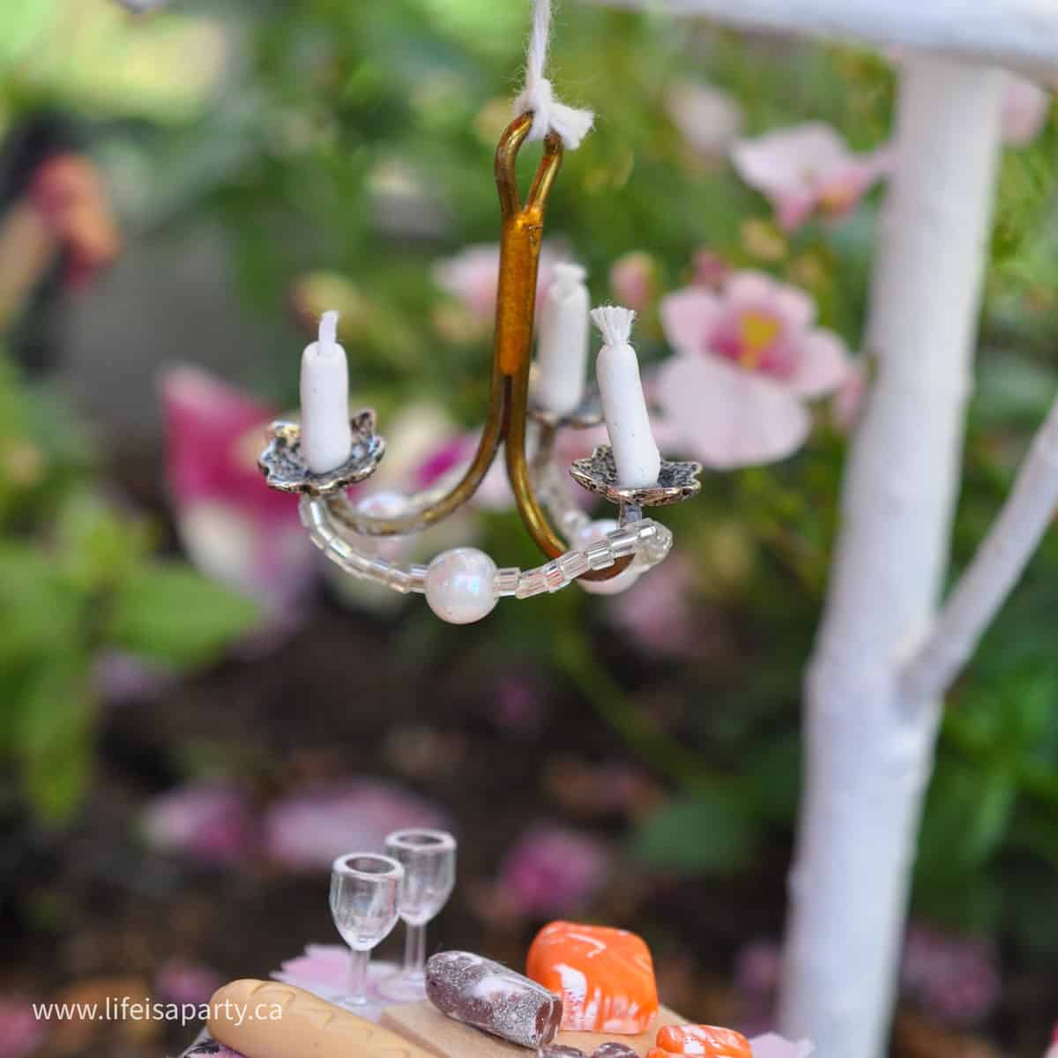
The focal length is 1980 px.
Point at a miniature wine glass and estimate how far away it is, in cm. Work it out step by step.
Position in the image: (419, 899)
Opposite edges: (406, 1001), (429, 831)
Span in the image = √((429 − 406)² + (1001 − 831)²) = 172 px
Physical span ≈ 1.5 cm
Depth = focal length × physical span ÷ span in the image = 1980 × 1.5 ÷ 172 = 17.3 cm
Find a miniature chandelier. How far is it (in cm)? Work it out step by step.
Position in the image: (509, 422)
Opposite edges: (353, 575), (631, 312)
Span in the image = √((631 − 353)² + (575 − 312)²) = 383 px
Physical span ≈ 3.2 cm
Depth = focal length × physical span ÷ span in the image = 1980 × 3.2 ÷ 383 = 16.5 cm
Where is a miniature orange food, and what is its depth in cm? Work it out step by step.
Position in the image: (596, 977)
Opposite edges: (536, 935), (652, 1016)
Span in the image = √((652 − 536)² + (1016 − 935)²) = 141 px
Physical span ≈ 1.2 cm
Depth = focal length × physical span ÷ span in the image = 1980 × 1.2 ÷ 141 = 16.9 cm
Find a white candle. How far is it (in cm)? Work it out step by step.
Position in the image: (625, 401)
Opposite edges: (608, 306), (640, 488)
Span in the image = √((640 − 608)² + (488 − 306)²) = 185 px
Physical span ≈ 1.4 cm
Depth = focal length × physical span ÷ span in the image = 1980 × 1.4 ÷ 185 = 15.0 cm
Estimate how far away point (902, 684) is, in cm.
21.2
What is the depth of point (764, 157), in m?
0.23
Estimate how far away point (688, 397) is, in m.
0.21
